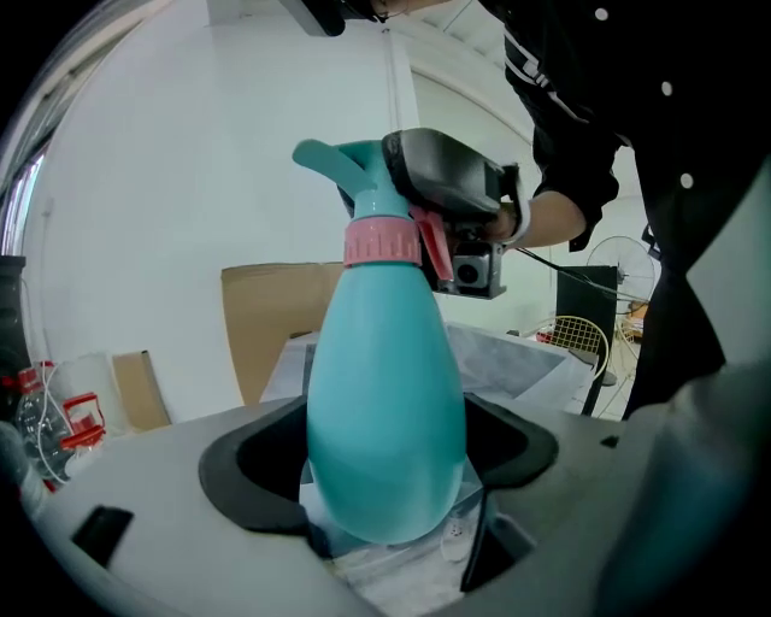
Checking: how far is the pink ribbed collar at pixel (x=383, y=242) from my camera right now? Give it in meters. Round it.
0.08

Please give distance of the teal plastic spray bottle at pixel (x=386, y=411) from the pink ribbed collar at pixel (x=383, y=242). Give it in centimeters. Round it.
7

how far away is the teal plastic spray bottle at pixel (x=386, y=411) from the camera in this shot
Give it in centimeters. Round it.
6

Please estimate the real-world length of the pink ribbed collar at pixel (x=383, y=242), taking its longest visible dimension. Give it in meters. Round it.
0.04

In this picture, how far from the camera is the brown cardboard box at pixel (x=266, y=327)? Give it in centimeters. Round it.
49

